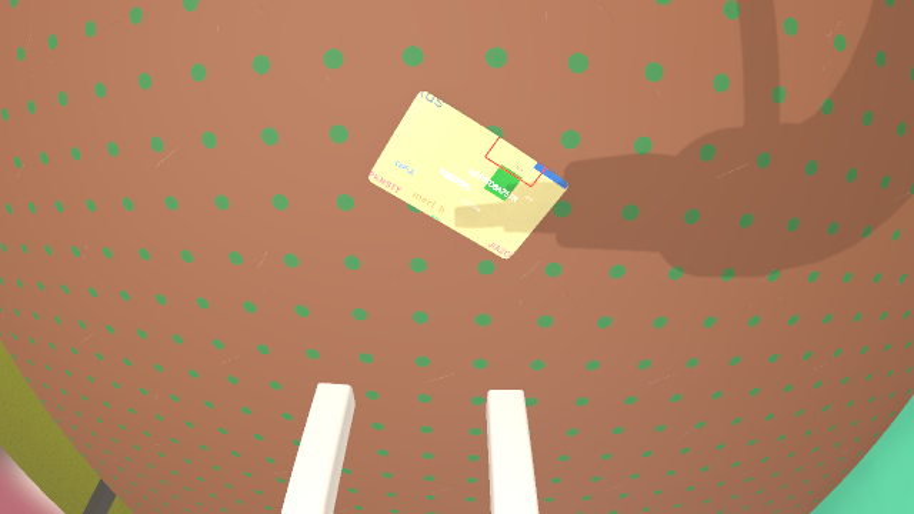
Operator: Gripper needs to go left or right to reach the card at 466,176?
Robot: right
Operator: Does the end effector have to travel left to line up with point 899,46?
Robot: No.
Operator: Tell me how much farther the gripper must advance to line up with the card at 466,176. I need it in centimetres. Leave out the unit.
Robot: 11.4
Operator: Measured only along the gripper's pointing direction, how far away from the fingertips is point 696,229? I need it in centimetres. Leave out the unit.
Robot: 11.0
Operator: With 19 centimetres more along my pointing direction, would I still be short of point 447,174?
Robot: No.
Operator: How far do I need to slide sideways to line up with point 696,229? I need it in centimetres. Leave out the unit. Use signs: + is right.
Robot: 14.4
